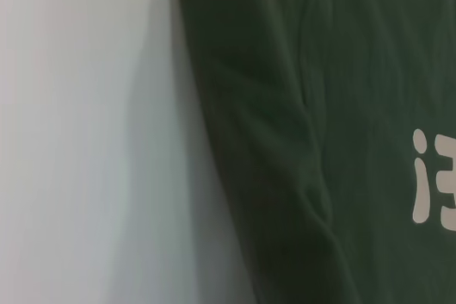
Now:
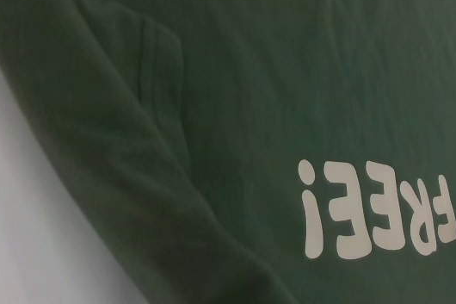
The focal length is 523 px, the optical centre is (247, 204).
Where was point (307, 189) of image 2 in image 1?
[419, 157]
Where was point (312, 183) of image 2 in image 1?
[424, 153]
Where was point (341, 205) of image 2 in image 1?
[446, 178]
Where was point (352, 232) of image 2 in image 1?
[454, 206]
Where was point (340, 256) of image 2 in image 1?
[442, 225]
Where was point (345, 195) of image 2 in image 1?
[451, 169]
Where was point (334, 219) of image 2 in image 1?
[439, 190]
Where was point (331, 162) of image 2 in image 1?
[442, 136]
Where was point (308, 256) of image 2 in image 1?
[414, 219]
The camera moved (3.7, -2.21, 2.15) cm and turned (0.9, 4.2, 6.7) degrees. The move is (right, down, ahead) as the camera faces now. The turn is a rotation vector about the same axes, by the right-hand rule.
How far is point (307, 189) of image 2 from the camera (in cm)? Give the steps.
In image 1: (419, 157)
Lens distortion: small
Corrected for the turn = (419, 157) rotated by (-0.9, -4.2, -6.7) degrees = (371, 149)
Shift in x = 371 - 307 = 64 px
Pixels from centre = 371 - 247 = 124 px
Depth = (focal length × move right - pixels from centre × move ahead) / shift = (523 × 3.7 - 124 × 2.15) / 64 = (1935.1 - 266.6) / 64 = 1668.5 / 64 = 26.1 cm
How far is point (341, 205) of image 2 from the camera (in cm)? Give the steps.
In image 1: (446, 178)
Lens distortion: small
Corrected for the turn = (446, 178) rotated by (-0.9, -4.2, -6.7) degrees = (399, 166)
Shift in x = 399 - 341 = 58 px
Pixels from centre = 399 - 247 = 152 px
Depth = (focal length × move right - pixels from centre × move ahead) / shift = (523 × 3.7 - 152 × 2.15) / 58 = (1935.1 - 326.8) / 58 = 1608.3 / 58 = 27.7 cm
